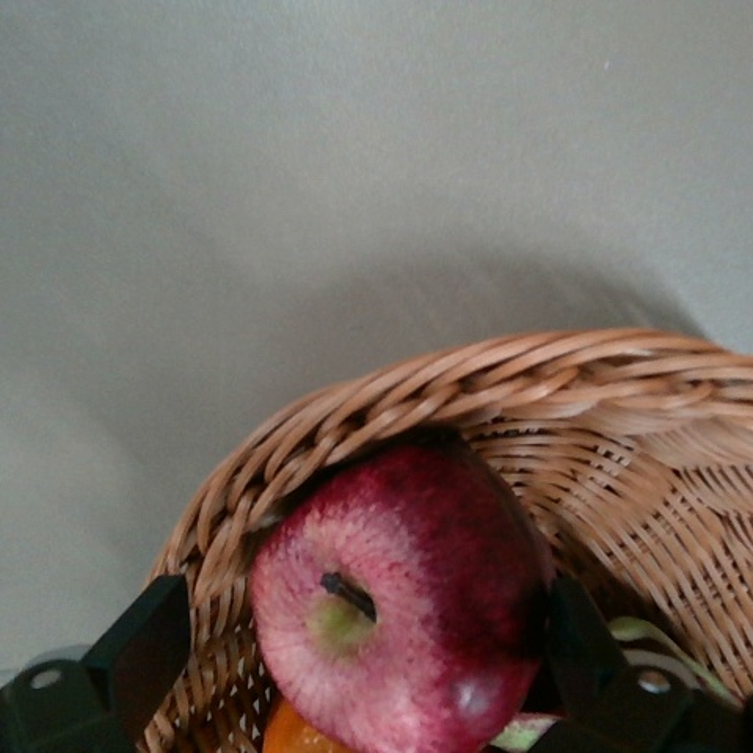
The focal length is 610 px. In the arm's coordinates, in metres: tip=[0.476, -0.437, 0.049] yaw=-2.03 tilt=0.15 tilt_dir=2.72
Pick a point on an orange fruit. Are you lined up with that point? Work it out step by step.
Orange fruit: at (287, 725)
Going straight down, the gripper lands at: (368, 613)
Error right in the picture ≈ -0.025 m
Error up in the picture ≈ -0.037 m
Picture right, in the arm's axes = (cos(yaw), sin(yaw)) = (cos(-2.03), sin(-2.03)) = (-0.443, -0.896)
Picture up, in the arm's axes = (-sin(yaw), cos(yaw)) = (0.896, -0.443)
Move = error right × picture right + error up × picture up = -0.025 × (-0.443, -0.896) + (-0.037) × (0.896, -0.443) = (-0.022, 0.039) m
Target = tip + move = (0.476, -0.437) + (-0.022, 0.039) = (0.454, -0.398) m
Length of the move = √((-0.022)² + 0.039²) = 0.045 m
Lined up (within 0.02 m)? 0.045 ≥ 0.02, so no
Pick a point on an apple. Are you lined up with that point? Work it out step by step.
Apple: at (399, 584)
Going straight down, the gripper lands at: (368, 613)
Error right in the picture ≈ 0.009 m
Error up in the picture ≈ 0.027 m
Picture right, in the arm's axes = (cos(yaw), sin(yaw)) = (cos(-2.03), sin(-2.03)) = (-0.443, -0.896)
Picture up, in the arm's axes = (-sin(yaw), cos(yaw)) = (0.896, -0.443)
Move = error right × picture right + error up × picture up = 0.009 × (-0.443, -0.896) + 0.027 × (0.896, -0.443) = (0.020, -0.020) m
Target = tip + move = (0.476, -0.437) + (0.020, -0.020) = (0.496, -0.457) m
Length of the move = √(0.020² + (-0.020)²) = 0.028 m
Lined up (within 0.02 m)? 0.028 ≥ 0.02, so no
